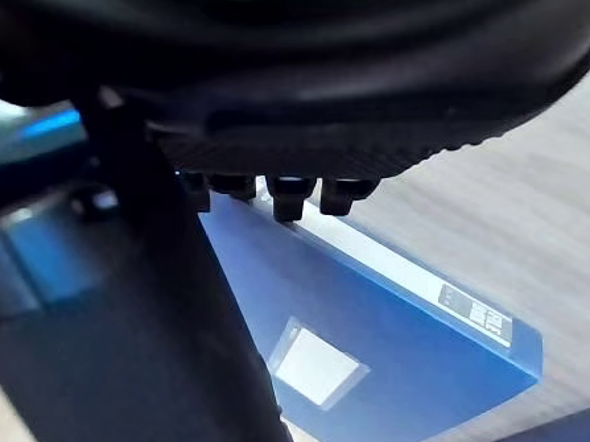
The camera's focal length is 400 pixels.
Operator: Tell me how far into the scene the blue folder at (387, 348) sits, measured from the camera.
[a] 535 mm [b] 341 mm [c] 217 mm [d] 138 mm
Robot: [c] 217 mm
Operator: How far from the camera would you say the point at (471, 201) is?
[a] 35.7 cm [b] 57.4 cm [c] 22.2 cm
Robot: [c] 22.2 cm
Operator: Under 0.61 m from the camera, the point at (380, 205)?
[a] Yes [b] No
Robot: [a] Yes
